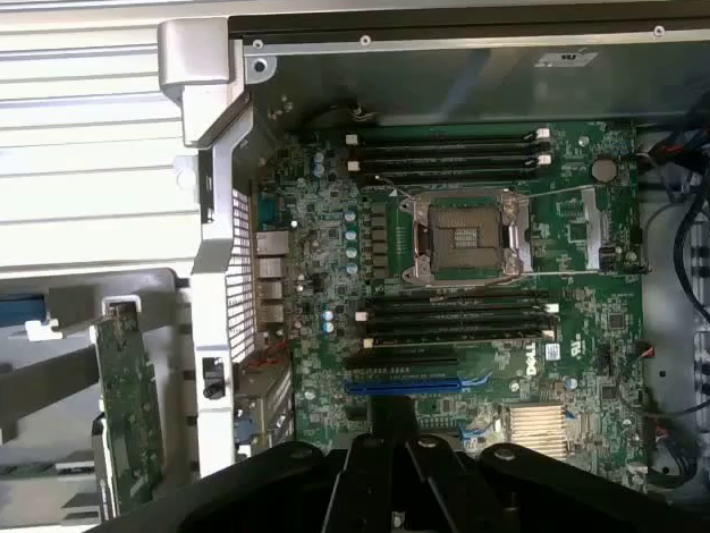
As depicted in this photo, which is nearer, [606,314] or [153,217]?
[606,314]

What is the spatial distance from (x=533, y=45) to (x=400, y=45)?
0.07 m

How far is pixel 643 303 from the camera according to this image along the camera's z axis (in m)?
0.36

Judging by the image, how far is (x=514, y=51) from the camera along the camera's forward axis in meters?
0.24

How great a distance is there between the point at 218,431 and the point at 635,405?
12.90 inches

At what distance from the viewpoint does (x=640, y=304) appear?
35.4cm

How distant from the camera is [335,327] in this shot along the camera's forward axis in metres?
0.36

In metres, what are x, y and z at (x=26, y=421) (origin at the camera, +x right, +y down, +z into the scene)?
(-0.276, 0.130, 0.370)

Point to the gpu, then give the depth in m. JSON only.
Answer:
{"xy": [132, 415], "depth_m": 0.320}

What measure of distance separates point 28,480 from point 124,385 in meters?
0.13

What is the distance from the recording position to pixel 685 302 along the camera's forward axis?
36.4 cm

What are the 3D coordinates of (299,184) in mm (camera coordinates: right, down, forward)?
(-44, -65, 356)

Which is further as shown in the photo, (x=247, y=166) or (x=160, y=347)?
(x=160, y=347)

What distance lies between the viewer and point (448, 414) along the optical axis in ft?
1.17

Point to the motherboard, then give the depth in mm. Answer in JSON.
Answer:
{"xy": [471, 279], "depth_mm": 353}

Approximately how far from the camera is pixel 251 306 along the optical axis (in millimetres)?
307

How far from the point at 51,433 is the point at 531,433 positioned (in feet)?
1.30

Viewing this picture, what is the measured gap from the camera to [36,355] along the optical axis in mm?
372

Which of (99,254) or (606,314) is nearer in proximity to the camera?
(606,314)
